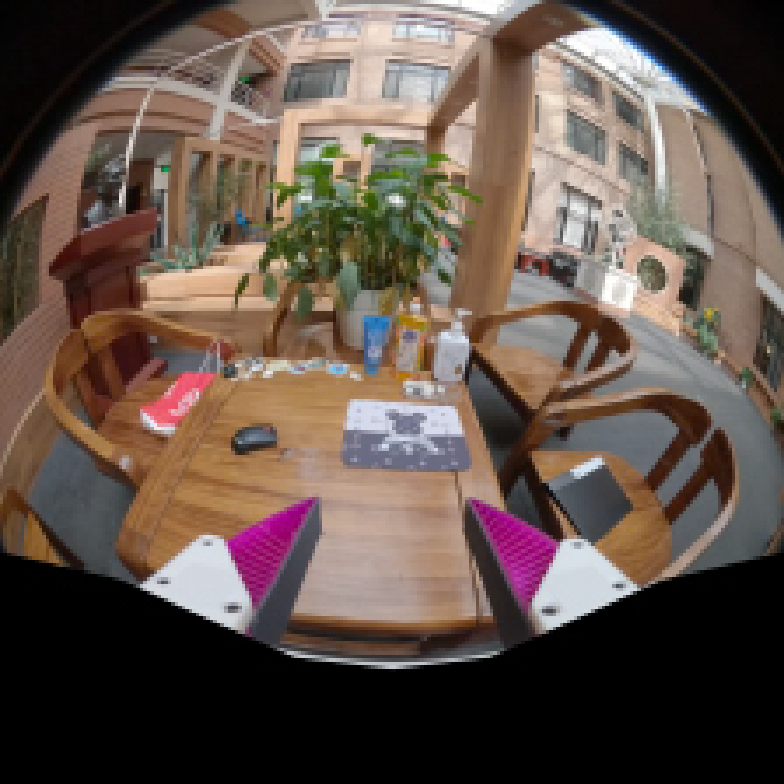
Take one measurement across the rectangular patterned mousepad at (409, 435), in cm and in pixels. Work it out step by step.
Physical span: about 25.1 cm
Endpoints: (345, 432), (464, 439)
Apparent span = sqrt((464 - 345)^2 + (439 - 432)^2) = 119 px
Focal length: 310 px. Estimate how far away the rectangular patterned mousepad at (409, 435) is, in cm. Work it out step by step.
Depth = focal length * physical span / apparent span = 310 * 25.1 / 119 = 65.4 cm
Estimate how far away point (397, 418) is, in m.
0.682
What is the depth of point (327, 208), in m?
0.933
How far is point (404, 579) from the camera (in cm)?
37.6
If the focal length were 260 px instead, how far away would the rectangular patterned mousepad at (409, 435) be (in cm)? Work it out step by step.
Depth = focal length * physical span / apparent span = 260 * 25.1 / 119 = 54.8 cm
